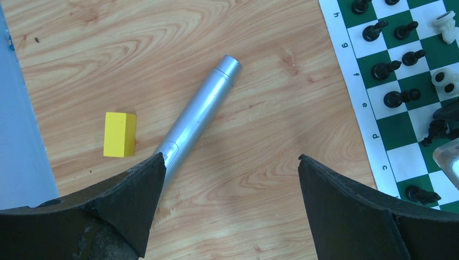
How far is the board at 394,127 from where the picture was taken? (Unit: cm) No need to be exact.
About 26 cm.
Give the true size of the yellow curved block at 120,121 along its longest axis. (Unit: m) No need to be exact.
Maybe 0.05 m.
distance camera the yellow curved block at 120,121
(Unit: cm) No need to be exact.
Roughly 26 cm from the viewpoint.
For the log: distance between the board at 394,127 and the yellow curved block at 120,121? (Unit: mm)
roughly 309 mm
